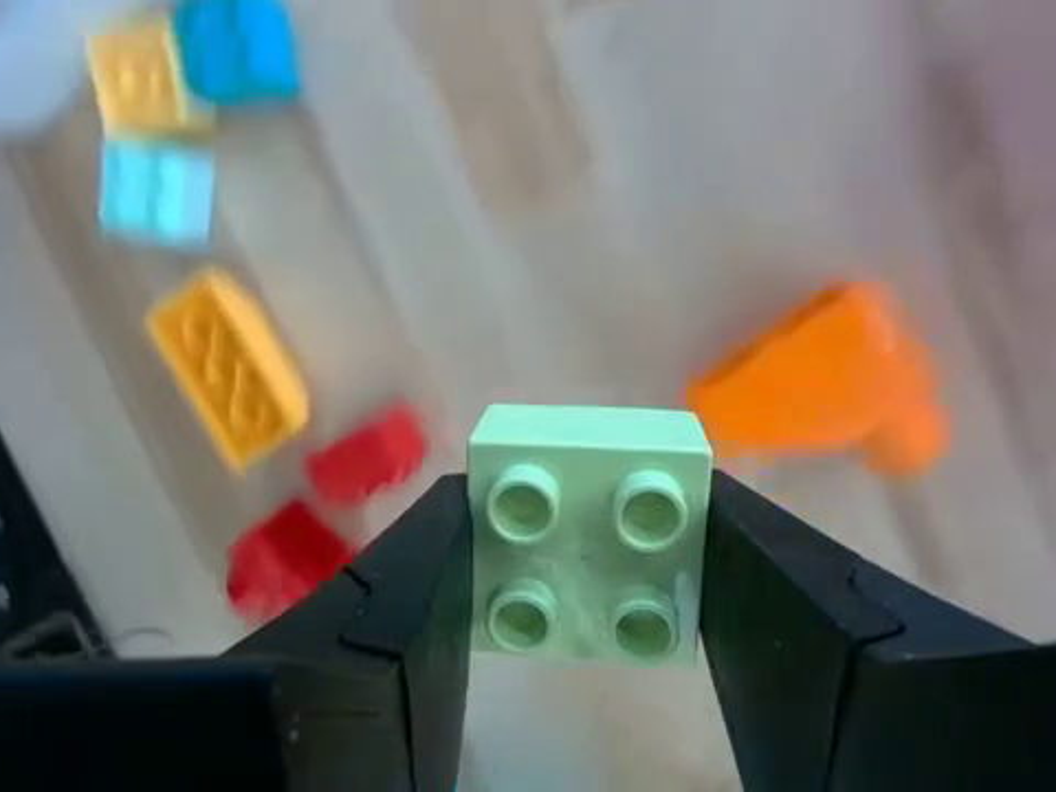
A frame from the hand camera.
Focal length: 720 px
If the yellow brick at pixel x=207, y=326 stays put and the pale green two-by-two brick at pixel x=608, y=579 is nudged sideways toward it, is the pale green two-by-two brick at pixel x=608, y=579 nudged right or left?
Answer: left
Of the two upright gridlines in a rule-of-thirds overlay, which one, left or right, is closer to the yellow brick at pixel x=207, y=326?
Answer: left
